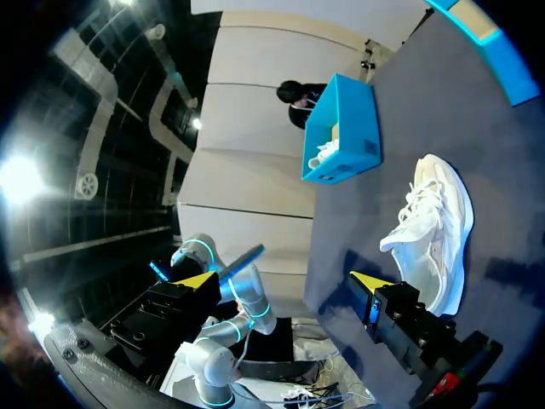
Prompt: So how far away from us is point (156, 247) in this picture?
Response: I'd estimate 433.7 cm.

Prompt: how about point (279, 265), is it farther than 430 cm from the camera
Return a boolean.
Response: False

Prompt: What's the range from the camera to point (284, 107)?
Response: The camera is 177.8 cm from point (284, 107).

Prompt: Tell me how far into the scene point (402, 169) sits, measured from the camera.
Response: Its depth is about 35.8 cm.

